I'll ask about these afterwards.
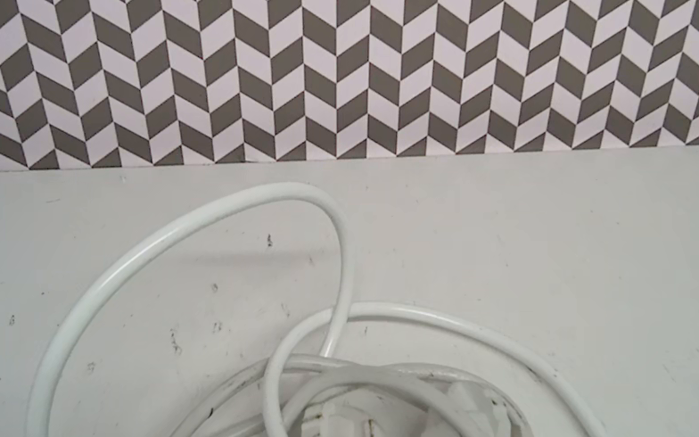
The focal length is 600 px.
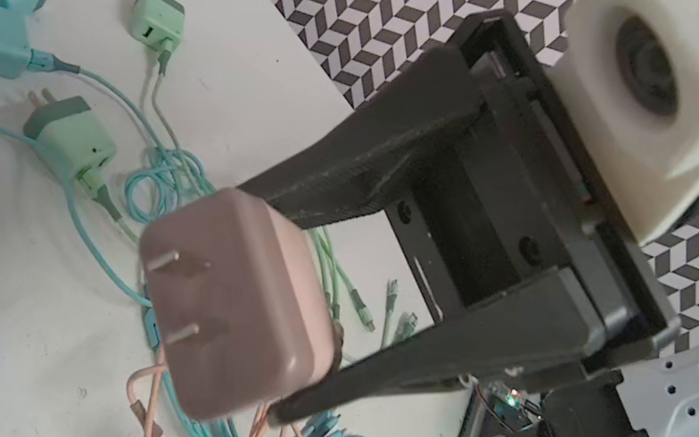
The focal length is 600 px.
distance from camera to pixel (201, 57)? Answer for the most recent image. 0.589 m
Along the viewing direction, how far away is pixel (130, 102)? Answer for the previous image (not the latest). 0.478 m
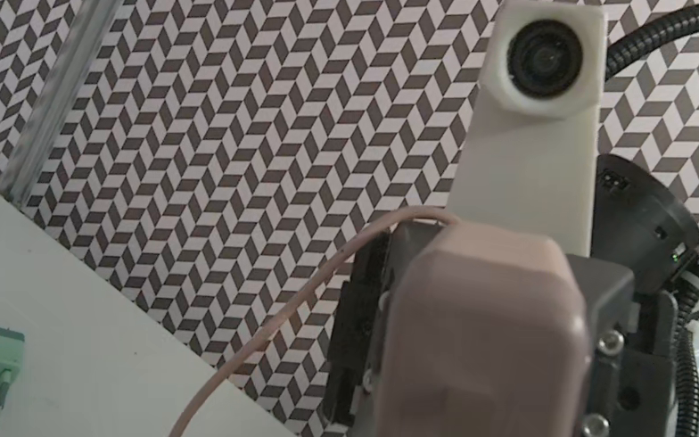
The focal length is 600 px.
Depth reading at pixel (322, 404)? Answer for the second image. 0.143 m
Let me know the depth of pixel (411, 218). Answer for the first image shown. 0.409 m
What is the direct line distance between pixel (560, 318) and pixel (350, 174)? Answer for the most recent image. 0.724 m
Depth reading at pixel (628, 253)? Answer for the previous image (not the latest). 0.161 m
